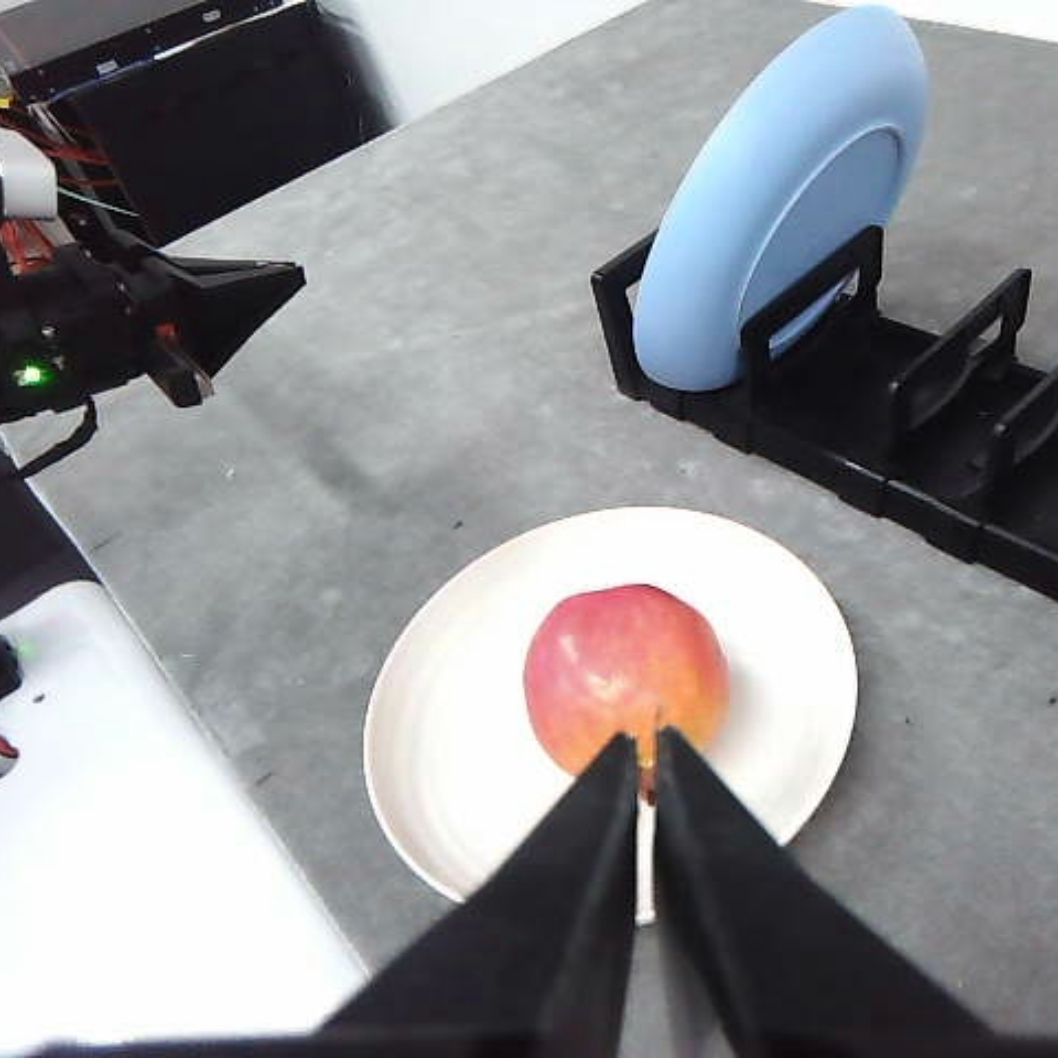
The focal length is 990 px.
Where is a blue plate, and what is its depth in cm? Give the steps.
Position in the image: (807, 159)
Edge pixels: (636, 345), (917, 47)
Apparent span = √((917 - 636)² + (345 - 47)²) = 410 px
Actual span ≈ 17.9 cm
Distance = focal length · actual span / apparent span = 990 · 17.9 / 410 = 43.2 cm
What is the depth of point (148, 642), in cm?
50.4
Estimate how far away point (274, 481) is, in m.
0.579
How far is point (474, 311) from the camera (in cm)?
67.0
